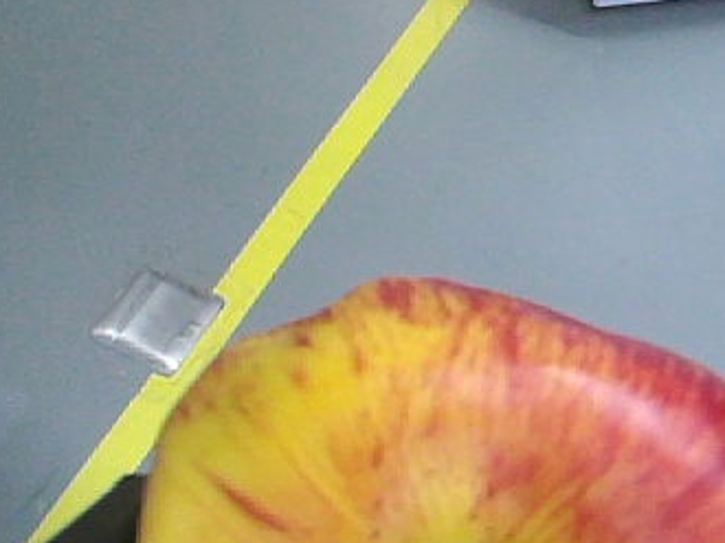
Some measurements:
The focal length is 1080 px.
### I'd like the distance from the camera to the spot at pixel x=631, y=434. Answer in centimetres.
around 10.2 centimetres

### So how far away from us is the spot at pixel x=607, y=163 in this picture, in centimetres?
around 140.2 centimetres

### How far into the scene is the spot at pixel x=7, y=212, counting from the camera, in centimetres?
around 143.9 centimetres

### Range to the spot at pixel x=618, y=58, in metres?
around 1.499 metres

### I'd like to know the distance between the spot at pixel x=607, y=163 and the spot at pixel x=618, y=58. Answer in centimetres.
around 18.9 centimetres

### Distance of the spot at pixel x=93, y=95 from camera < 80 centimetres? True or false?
false

